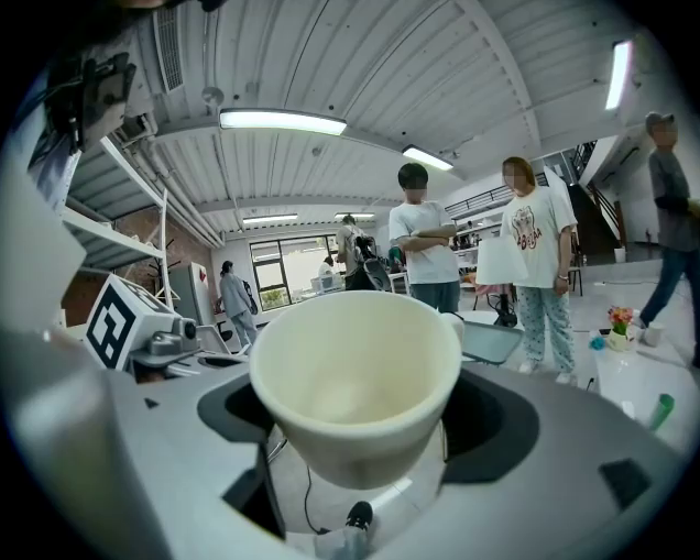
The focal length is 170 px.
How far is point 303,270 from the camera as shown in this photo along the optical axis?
4.96m

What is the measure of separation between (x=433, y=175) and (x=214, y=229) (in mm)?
5565

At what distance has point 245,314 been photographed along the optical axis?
2277 millimetres

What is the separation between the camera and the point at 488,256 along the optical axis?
50.9 cm

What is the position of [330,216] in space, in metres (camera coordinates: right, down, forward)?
(-0.580, -1.911, 4.760)

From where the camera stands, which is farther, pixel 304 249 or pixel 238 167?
pixel 304 249

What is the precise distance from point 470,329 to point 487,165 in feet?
14.32

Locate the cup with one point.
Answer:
[356,384]

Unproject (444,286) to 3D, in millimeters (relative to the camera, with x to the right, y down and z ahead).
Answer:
(633, 45, 1026)

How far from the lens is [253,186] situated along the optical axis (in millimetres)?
2561

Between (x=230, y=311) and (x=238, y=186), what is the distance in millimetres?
2162

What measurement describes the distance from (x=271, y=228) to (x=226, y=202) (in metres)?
1.97

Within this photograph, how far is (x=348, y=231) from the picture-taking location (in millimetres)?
1885

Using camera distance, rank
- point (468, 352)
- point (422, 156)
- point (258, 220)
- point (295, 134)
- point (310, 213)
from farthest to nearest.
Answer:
1. point (310, 213)
2. point (258, 220)
3. point (422, 156)
4. point (295, 134)
5. point (468, 352)

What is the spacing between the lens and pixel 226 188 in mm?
2324

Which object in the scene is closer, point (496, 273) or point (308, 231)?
point (496, 273)

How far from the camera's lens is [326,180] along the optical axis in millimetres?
3003

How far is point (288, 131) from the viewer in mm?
1614
